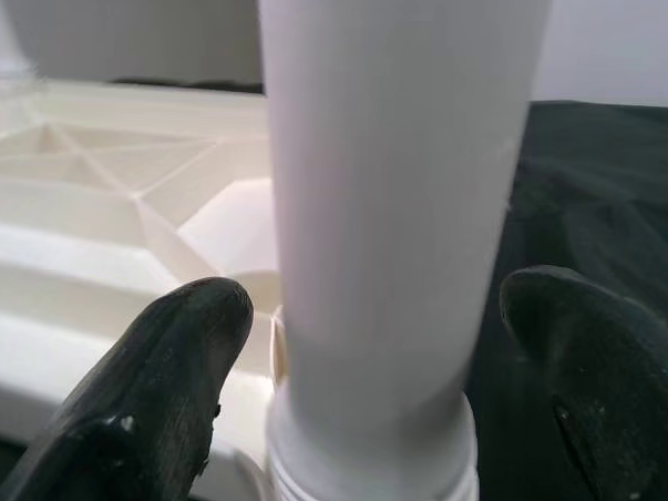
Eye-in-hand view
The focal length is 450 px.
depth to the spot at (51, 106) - 16.4 inches
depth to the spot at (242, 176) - 12.9 inches
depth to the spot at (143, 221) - 9.9 inches
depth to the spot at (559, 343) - 3.2 inches
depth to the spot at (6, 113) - 16.1 inches
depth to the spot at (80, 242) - 9.6 inches
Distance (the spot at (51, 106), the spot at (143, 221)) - 10.2 inches
